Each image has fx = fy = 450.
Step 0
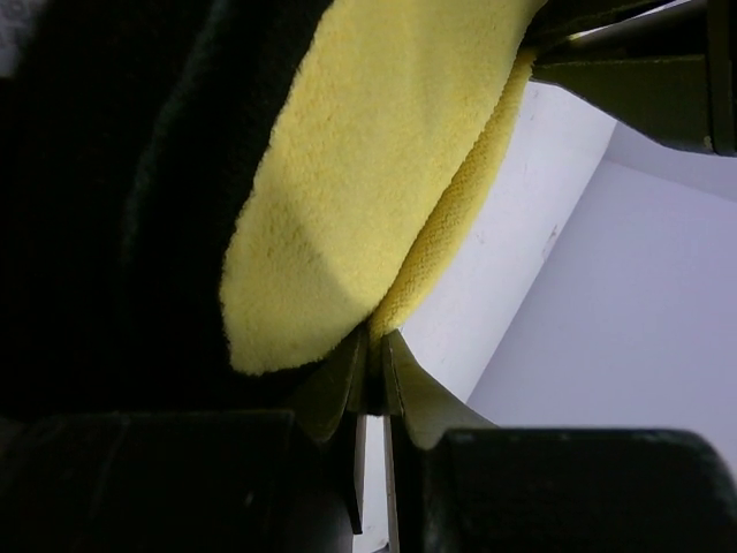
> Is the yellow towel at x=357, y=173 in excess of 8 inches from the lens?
No.
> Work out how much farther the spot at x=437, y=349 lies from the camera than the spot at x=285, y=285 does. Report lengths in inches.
Approx. 8.0 inches.
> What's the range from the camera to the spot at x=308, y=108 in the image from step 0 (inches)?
Approx. 3.0 inches.
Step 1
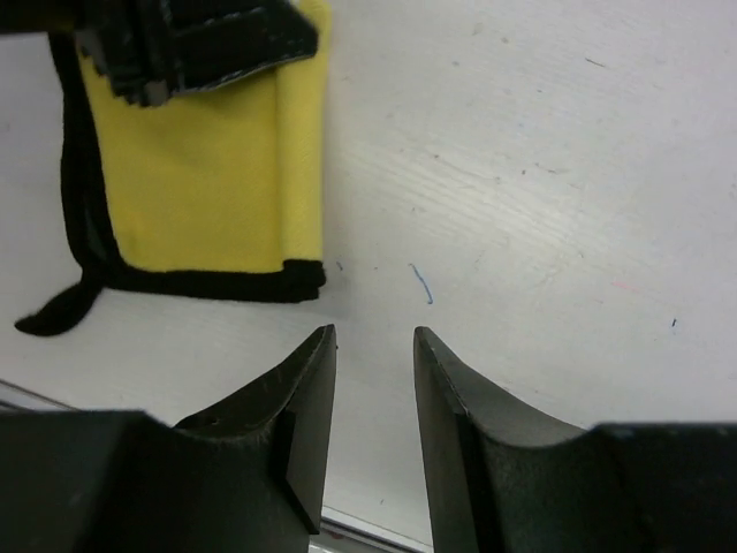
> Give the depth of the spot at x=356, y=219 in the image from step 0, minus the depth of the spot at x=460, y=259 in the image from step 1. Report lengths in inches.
-5.2 inches.
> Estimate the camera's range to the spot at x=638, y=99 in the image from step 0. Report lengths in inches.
Approx. 4.1 inches.
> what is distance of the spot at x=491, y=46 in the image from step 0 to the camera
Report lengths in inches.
Approx. 4.3 inches.
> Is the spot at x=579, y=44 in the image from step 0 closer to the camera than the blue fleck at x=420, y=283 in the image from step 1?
Yes.
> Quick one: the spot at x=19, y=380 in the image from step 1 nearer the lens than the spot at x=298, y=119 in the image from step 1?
No.
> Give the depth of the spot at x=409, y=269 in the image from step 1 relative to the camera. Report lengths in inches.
Approx. 9.5 inches.
